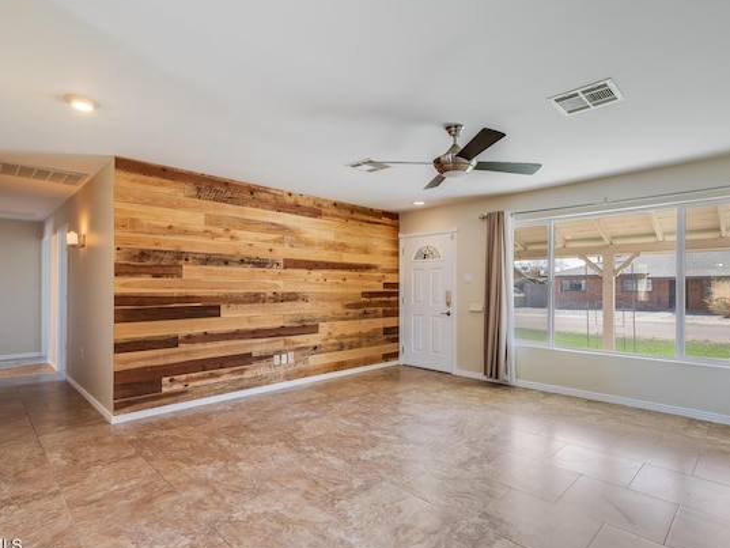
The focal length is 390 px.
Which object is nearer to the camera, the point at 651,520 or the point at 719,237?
the point at 651,520

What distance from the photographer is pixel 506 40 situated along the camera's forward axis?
6.83 ft

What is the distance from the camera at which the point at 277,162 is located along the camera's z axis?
4026 millimetres

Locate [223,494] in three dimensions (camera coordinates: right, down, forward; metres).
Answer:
(-0.92, 1.43, 2.52)

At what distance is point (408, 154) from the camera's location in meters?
3.77

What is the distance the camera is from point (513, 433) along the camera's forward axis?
3.61 meters

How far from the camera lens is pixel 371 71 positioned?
92.7 inches

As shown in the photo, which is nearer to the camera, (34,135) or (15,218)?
(34,135)

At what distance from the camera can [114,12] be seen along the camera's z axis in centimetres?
183

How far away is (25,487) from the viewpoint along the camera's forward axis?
2.57 m

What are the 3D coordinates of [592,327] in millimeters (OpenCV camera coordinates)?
(2770, 651, 4852)

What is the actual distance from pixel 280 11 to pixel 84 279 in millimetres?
4229

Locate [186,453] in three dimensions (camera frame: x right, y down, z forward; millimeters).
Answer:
(-1429, 1438, 3106)

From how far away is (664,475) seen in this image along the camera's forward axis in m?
2.83

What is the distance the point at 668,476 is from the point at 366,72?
3430 millimetres

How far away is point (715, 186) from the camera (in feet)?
13.0

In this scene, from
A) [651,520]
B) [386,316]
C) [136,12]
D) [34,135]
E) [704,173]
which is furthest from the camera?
[386,316]

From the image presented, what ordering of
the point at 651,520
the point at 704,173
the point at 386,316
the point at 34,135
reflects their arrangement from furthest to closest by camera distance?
the point at 386,316 → the point at 704,173 → the point at 34,135 → the point at 651,520

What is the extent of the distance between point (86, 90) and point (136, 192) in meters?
1.54

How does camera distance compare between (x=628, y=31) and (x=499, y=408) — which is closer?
(x=628, y=31)

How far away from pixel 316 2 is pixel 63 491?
326cm

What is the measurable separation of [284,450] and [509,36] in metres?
3.21

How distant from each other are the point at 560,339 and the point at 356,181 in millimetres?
3274
